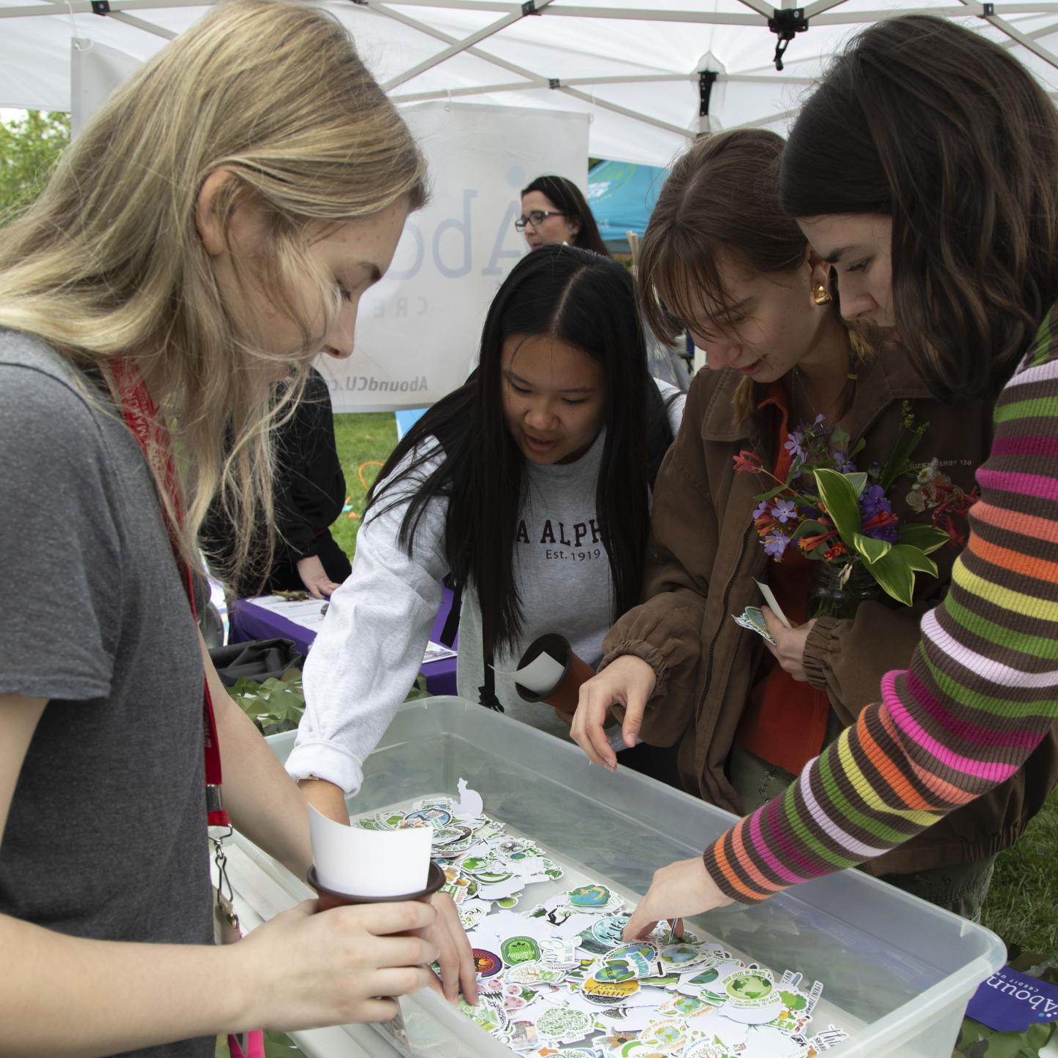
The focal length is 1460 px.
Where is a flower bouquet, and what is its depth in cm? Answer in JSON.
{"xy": [857, 509], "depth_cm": 147.5}
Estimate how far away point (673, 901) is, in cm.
135.0
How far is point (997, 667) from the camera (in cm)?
111.1
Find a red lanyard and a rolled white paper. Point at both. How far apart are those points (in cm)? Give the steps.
Red lanyard: at (161, 447), depth ≈ 105.3 cm
Rolled white paper: at (370, 858), depth ≈ 110.4 cm
Gap in the image plane ≈ 33.9 cm
Depth gap = 110.4 − 105.3 = 5.1 cm
Distance = √(gap in the image plane² + depth gap²) = √(33.9² + 5.1²) = 34.3 cm
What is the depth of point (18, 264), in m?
1.031
